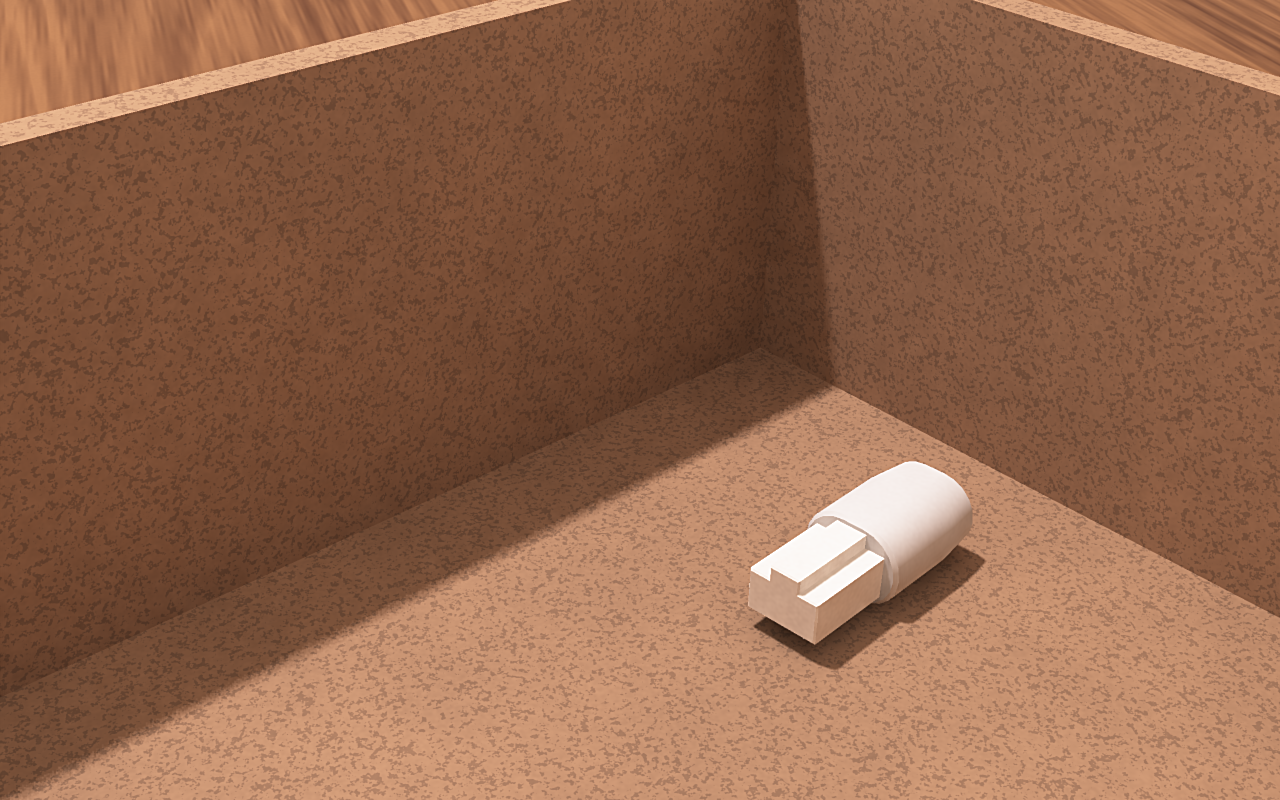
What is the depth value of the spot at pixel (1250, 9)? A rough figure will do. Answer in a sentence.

Looking through the camera, the spot at pixel (1250, 9) is about 0.48 metres away.

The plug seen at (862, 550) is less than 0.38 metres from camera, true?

Yes.

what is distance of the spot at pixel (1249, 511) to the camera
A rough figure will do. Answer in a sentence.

The camera sees the spot at pixel (1249, 511) at a depth of 0.23 metres.

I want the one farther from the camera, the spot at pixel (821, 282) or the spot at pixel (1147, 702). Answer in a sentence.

Comparing the spot at pixel (821, 282) with the spot at pixel (1147, 702), the object at greater depth is the spot at pixel (821, 282).

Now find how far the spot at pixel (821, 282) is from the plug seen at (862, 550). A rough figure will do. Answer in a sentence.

Between the plug seen at (862, 550) and the spot at pixel (821, 282), the distance is 0.06 metres.

